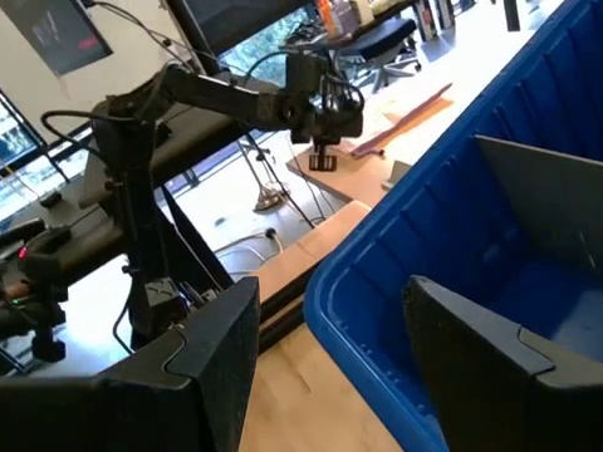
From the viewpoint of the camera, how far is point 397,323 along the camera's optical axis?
1.284 ft

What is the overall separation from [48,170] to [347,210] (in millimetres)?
2618

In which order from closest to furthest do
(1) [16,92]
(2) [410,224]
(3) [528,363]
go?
(3) [528,363]
(2) [410,224]
(1) [16,92]

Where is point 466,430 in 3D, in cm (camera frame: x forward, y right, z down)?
(7.6, 3.1, 3.9)

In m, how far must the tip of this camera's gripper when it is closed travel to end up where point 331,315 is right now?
0.23

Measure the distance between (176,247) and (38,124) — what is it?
214.3 centimetres

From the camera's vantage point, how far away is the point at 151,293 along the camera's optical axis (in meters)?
0.53

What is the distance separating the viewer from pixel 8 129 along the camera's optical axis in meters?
2.47

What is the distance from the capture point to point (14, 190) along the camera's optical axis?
105.19 inches

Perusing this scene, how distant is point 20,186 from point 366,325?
3.03 meters

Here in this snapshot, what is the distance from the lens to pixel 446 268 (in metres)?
0.40

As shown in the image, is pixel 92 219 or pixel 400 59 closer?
pixel 92 219

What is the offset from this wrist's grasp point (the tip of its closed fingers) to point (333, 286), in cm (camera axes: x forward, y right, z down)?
(24.5, 1.8, 3.4)

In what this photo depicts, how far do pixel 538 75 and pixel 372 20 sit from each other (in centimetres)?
176.5

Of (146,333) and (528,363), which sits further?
(146,333)

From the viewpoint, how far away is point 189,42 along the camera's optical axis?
1178 mm

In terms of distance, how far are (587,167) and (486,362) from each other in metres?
0.27

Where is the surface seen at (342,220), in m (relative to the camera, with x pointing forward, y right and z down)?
(0.738, 0.074, -0.010)

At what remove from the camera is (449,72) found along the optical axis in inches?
43.54

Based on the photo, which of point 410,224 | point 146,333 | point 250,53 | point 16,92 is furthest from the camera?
point 250,53

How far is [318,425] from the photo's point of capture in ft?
1.53

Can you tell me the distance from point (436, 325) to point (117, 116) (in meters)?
0.49

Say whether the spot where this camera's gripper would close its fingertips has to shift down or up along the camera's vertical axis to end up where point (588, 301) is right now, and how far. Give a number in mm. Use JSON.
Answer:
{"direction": "down", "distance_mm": 56}

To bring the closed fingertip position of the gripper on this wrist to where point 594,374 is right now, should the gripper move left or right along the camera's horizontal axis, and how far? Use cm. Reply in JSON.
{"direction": "right", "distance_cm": 3.3}

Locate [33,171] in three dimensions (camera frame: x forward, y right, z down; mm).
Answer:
(2630, -1755, -358)

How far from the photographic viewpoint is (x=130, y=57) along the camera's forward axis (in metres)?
2.50

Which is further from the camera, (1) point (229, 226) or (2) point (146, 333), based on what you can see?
(1) point (229, 226)
